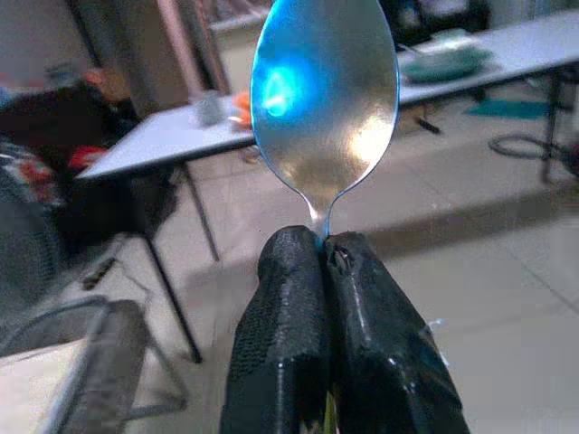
[request] I want to know how far point (x=355, y=58) is from the camera.
[reply] about 109 millimetres
[request] depth from camera for point (x=85, y=308)
[reply] about 799 millimetres
[request] How far is the spoon seen at (x=324, y=95) away from point (x=446, y=58)?
[reply] about 827 millimetres
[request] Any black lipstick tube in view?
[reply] no
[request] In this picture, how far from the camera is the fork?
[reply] no fork visible
